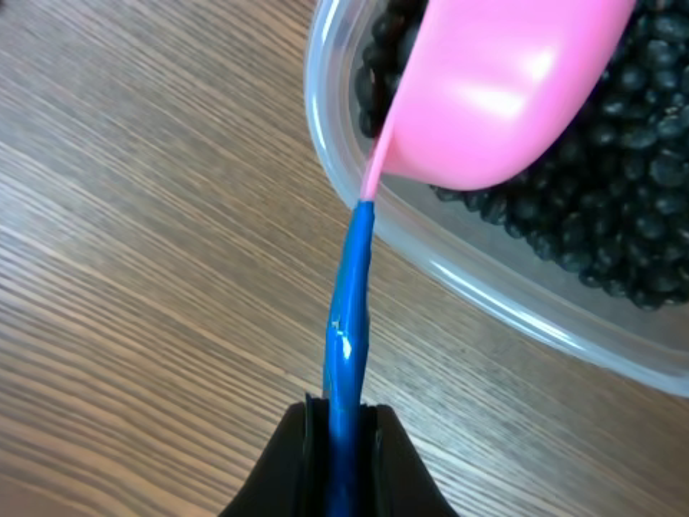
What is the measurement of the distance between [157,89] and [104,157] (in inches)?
1.41

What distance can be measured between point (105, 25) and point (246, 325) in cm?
13.0

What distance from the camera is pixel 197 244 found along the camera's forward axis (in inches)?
7.75

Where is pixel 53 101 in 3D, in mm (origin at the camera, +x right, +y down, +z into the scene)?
(-112, -61, 177)

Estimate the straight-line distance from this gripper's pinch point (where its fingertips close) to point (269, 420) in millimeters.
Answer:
147

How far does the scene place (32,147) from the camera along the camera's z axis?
0.184 meters

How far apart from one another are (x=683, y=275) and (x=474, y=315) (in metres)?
0.079

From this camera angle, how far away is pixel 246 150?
181 millimetres

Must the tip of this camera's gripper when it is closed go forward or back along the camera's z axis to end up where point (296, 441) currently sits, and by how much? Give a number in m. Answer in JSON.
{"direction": "back", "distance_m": 0.020}

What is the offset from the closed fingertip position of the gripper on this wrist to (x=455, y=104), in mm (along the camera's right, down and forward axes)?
(25, -69, 10)

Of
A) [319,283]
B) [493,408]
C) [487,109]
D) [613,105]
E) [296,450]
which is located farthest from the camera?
[493,408]

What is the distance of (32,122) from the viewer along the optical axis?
181 mm

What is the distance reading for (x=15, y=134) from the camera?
0.599ft

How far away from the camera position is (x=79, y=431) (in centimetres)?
24.0

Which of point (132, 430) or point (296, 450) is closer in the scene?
point (296, 450)

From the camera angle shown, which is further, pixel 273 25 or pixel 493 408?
pixel 493 408

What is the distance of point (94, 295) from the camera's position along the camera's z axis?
20.8 cm

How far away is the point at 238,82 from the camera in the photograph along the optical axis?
6.77 inches

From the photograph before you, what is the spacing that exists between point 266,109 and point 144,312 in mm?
107

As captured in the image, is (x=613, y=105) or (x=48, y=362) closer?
(x=613, y=105)

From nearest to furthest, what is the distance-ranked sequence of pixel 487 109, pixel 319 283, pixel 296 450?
pixel 296 450 → pixel 487 109 → pixel 319 283

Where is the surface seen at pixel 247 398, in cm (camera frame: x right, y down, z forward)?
(-4.7, 6.8, 22.6)

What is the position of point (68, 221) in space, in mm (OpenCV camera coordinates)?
(-117, -16, 196)

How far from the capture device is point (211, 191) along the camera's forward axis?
0.617 feet

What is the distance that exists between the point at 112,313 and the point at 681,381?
0.708ft

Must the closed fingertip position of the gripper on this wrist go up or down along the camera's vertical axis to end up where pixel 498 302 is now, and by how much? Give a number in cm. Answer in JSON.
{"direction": "up", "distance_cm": 2.3}

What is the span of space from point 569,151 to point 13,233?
222 mm
